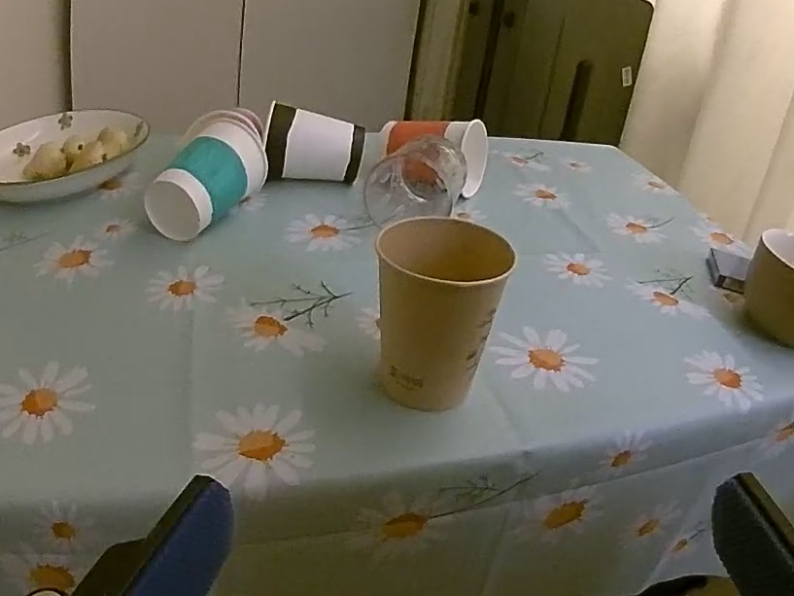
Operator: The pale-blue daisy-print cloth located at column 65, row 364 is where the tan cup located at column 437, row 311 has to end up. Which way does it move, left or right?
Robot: left
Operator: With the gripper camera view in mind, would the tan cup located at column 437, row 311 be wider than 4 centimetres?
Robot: yes
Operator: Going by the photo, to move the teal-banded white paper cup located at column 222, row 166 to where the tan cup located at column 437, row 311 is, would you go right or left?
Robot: right
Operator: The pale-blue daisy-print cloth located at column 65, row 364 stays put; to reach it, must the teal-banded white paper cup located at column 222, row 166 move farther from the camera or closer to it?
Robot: closer
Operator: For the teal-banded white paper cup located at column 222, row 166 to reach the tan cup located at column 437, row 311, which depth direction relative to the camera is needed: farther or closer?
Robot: closer
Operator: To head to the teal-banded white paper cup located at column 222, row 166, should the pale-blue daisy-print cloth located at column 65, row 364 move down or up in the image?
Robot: up
